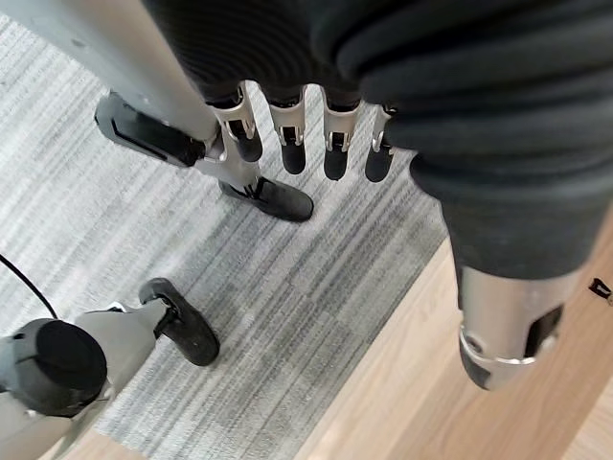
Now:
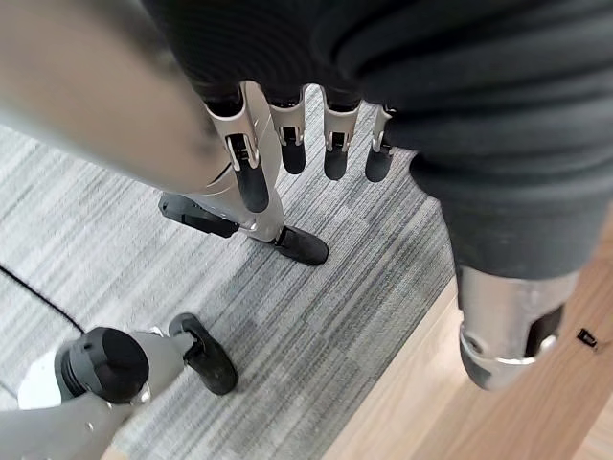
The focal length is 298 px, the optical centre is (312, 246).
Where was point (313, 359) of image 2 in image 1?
[301, 324]
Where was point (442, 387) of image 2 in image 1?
[442, 347]
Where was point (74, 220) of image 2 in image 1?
[30, 179]
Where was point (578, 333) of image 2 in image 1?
[591, 283]
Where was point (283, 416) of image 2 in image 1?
[270, 385]
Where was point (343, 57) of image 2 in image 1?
on the gripper
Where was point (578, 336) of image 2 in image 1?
[591, 287]
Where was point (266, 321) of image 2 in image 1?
[248, 285]
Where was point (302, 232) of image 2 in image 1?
[283, 185]
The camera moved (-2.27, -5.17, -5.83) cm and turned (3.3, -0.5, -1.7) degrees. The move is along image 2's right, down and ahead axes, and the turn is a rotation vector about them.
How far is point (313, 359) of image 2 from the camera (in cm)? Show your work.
In image 1: (301, 324)
Lens distortion: small
With the camera's turn undone = (301, 324) rotated by (-3.3, 0.5, 1.7) degrees = (301, 342)
Parallax in y = 342 - 359 = -17 px
Pixels from centre = 342 - 246 = 96 px
Depth = (focal length * move down - pixels from centre * move ahead) / parallax = (298 * (-5.17) - 96 * (-5.83)) / (-17) = (-1540.66 - (-559.68)) / (-17) = -980.98 / (-17) = 57.7 cm
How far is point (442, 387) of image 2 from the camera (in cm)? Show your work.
In image 1: (442, 347)
Lens distortion: small
With the camera's turn undone = (442, 347) rotated by (-3.3, 0.5, 1.7) degrees = (445, 371)
Parallax in y = 371 - 387 = -16 px
Pixels from centre = 371 - 246 = 125 px
Depth = (focal length * move down - pixels from centre * move ahead) / parallax = (298 * (-5.17) - 125 * (-5.83)) / (-16) = (-1540.66 - (-728.75)) / (-16) = -811.91 / (-16) = 50.7 cm
